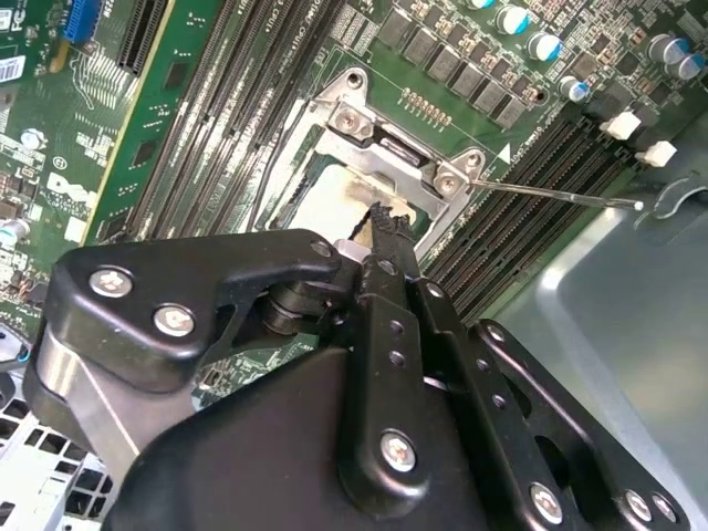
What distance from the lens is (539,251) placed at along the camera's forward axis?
0.195 metres

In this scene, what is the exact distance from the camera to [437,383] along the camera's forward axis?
0.306 ft

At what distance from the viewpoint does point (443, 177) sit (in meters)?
0.170

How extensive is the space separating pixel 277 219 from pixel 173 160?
46 mm

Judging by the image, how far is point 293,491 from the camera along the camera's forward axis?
5.7cm

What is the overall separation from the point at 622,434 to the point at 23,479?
0.916 ft

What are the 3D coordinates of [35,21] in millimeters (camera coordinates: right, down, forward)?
(-88, -68, 121)

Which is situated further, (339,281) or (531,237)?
(531,237)

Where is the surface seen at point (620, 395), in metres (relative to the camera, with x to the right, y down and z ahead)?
(0.092, 0.045, 0.149)

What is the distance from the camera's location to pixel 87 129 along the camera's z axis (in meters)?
0.164

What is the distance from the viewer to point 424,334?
0.109m

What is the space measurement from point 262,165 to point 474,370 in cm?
11.8

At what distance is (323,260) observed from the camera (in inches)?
4.40

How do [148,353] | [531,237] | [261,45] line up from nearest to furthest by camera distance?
[148,353] < [261,45] < [531,237]

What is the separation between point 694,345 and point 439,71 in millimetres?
122

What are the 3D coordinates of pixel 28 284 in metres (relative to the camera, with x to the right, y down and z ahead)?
(-0.151, 0.010, 0.202)

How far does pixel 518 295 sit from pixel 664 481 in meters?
0.097

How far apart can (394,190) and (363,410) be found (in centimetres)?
11.9

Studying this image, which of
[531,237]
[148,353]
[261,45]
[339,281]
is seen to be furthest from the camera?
[531,237]

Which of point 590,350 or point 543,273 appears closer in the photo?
point 590,350

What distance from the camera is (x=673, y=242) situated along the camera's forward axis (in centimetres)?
15.9

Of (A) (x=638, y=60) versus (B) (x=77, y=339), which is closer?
(B) (x=77, y=339)

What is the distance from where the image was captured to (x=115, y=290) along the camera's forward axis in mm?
68
